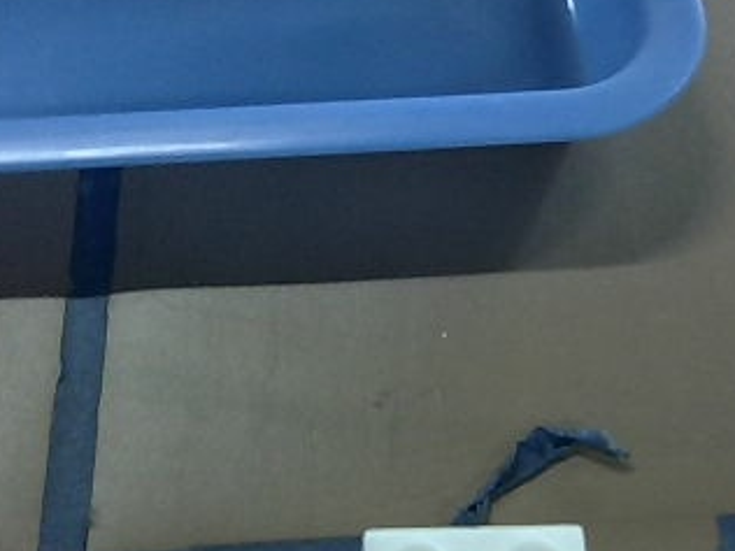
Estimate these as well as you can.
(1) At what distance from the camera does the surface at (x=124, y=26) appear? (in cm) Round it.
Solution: The surface at (x=124, y=26) lies at roughly 30 cm from the camera.
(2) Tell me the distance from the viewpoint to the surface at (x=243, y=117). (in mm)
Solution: The surface at (x=243, y=117) is at a depth of 237 mm.
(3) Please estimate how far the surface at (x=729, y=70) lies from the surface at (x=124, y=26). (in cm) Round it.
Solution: The straight-line distance between the surface at (x=729, y=70) and the surface at (x=124, y=26) is 16 cm.
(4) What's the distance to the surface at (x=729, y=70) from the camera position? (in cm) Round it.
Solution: The surface at (x=729, y=70) is at a depth of 28 cm.
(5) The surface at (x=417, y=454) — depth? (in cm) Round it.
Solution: In camera coordinates, the surface at (x=417, y=454) has a depth of 23 cm.
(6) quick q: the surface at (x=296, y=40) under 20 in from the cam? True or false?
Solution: True
